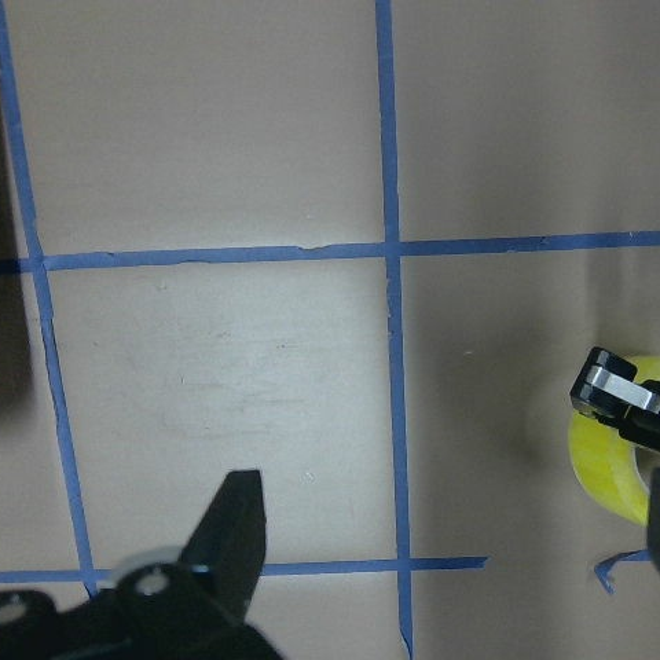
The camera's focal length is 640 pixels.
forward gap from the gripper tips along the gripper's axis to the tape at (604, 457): 0.223 metres.
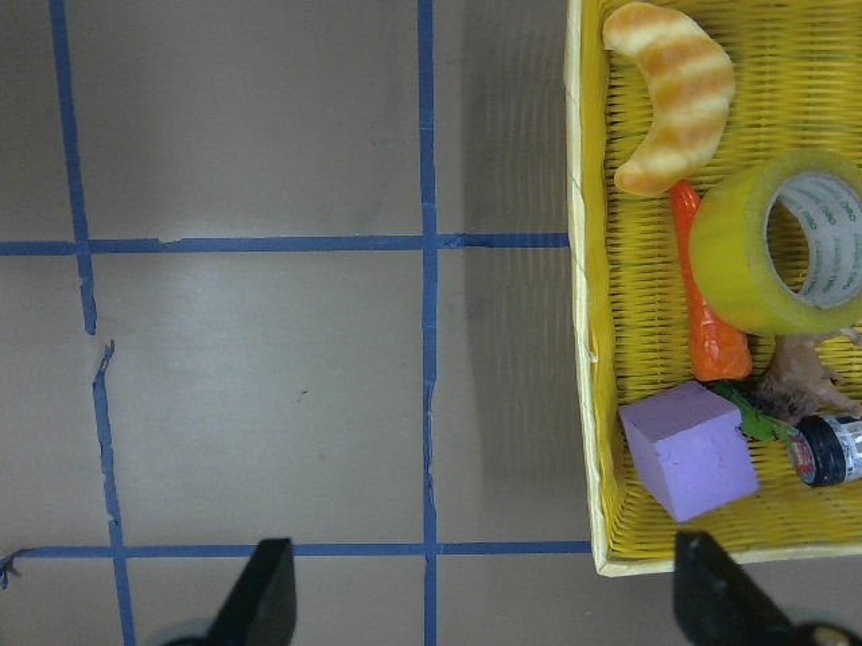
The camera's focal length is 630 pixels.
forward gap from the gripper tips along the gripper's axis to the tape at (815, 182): 0.233 metres.
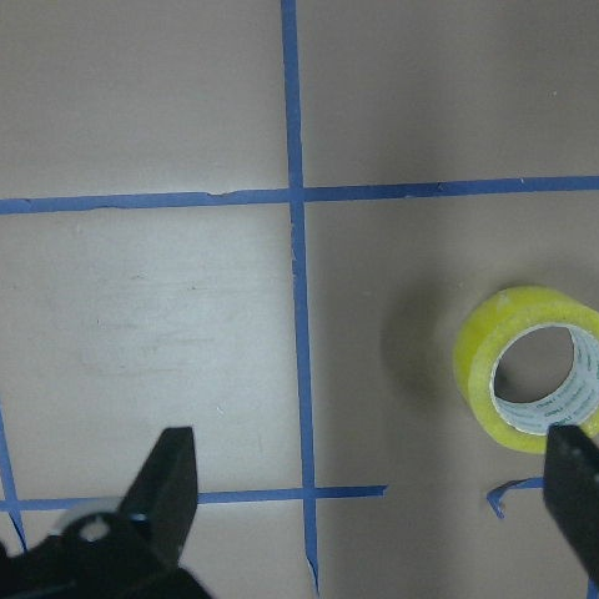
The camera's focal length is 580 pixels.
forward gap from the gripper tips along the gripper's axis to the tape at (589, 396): 0.243 metres.
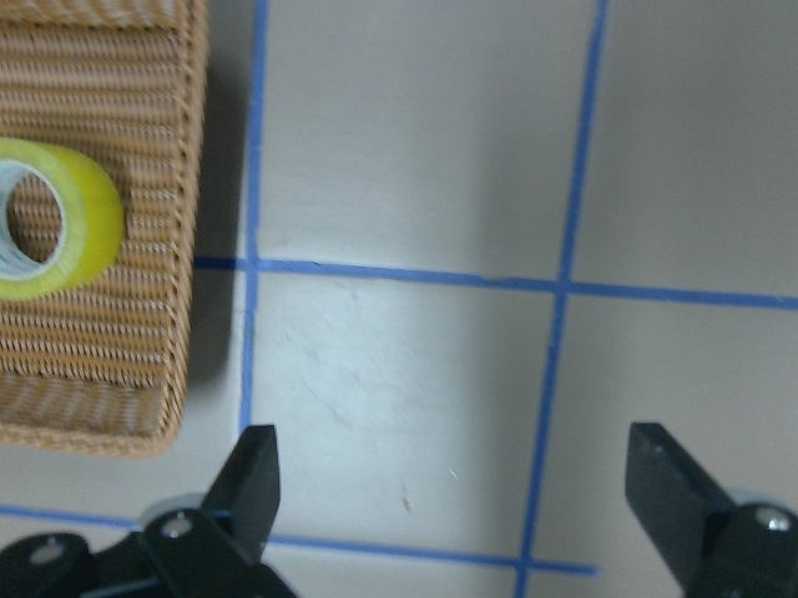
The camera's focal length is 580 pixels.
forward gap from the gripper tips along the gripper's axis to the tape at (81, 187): 0.251 metres.
